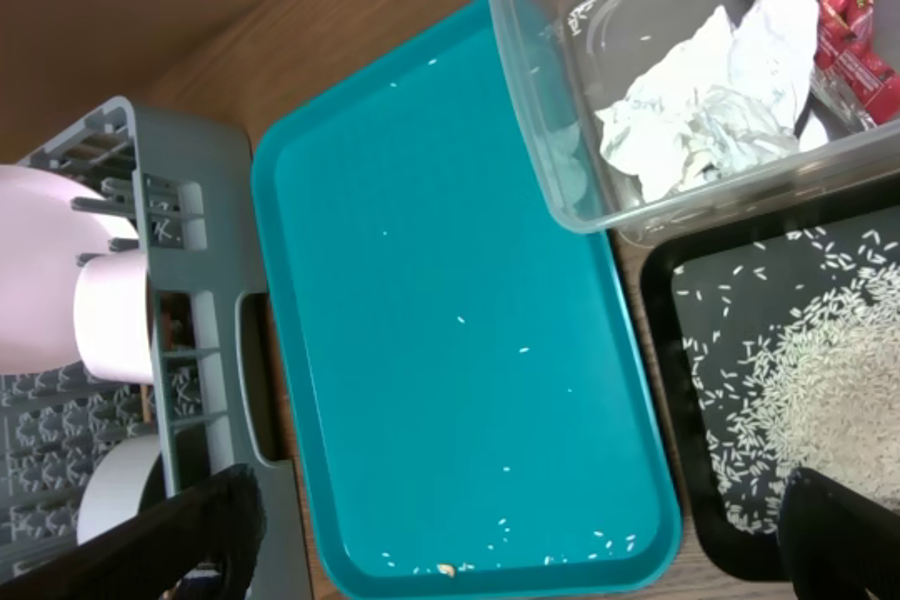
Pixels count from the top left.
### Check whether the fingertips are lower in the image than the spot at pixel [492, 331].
yes

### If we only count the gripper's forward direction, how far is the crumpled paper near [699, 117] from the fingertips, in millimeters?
233 millimeters

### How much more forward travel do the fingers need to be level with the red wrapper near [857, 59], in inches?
8.4 inches

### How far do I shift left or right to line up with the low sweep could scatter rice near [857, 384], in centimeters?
right by 17.8 centimeters

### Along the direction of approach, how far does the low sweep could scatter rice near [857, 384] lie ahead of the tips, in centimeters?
16.9 centimeters

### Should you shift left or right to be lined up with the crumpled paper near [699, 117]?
right

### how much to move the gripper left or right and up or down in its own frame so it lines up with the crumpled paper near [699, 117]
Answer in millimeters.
right by 96 millimeters and up by 39 millimeters

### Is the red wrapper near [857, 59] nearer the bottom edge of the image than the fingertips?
no

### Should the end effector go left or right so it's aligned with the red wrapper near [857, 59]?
right

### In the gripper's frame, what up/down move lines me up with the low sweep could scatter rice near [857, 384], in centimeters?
down by 8.9 centimeters

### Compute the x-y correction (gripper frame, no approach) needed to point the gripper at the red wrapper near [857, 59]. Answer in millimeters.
right by 163 millimeters and up by 68 millimeters

